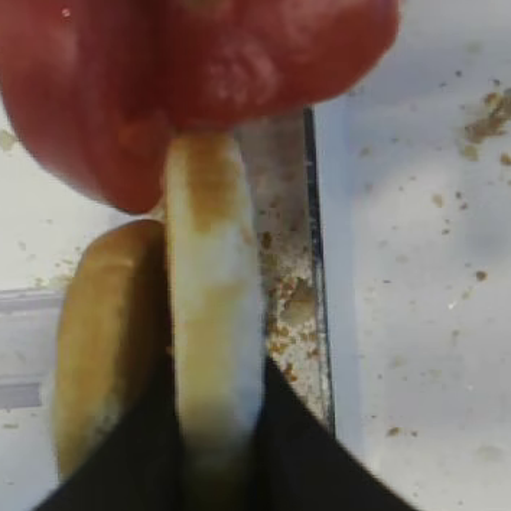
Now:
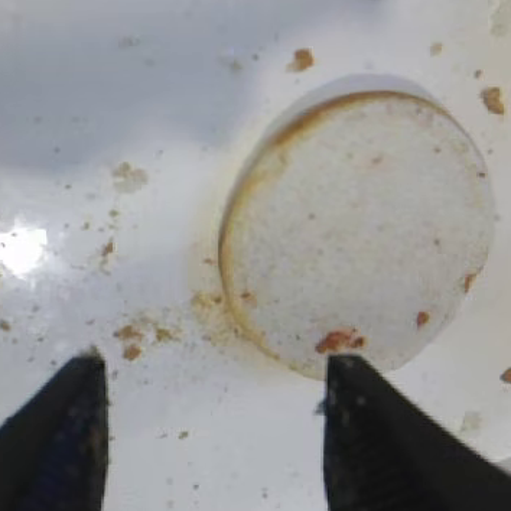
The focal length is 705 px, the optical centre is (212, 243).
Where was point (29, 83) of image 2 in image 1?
out of view
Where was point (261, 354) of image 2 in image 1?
out of view
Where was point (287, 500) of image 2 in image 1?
out of view
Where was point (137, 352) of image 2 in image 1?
out of view
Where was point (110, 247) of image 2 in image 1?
out of view
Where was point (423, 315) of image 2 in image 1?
out of view
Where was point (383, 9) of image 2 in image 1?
out of view
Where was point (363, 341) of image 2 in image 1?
out of view
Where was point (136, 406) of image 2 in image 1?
out of view
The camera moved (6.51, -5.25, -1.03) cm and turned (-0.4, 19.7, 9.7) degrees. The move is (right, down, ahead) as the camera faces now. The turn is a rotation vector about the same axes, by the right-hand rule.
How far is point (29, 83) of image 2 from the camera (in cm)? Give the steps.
Same point in image 1: out of view, so can't triangulate
Estimated depth ≈ 18.6 cm
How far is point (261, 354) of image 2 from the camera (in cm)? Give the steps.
Same point in image 1: out of view, so can't triangulate
Estimated depth ≈ 23.2 cm
